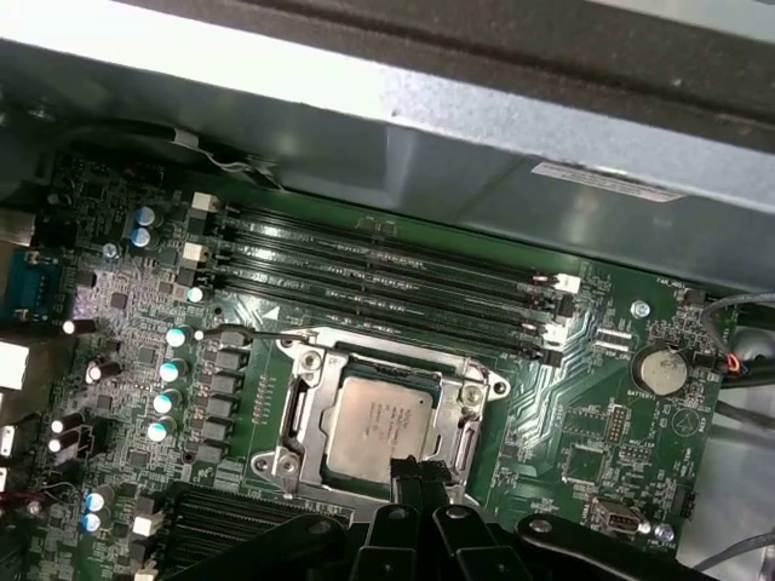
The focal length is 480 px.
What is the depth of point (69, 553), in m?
0.212
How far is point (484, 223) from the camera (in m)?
0.181
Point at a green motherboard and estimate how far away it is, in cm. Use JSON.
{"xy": [593, 441], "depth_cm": 21.1}
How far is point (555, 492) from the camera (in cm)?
21.2
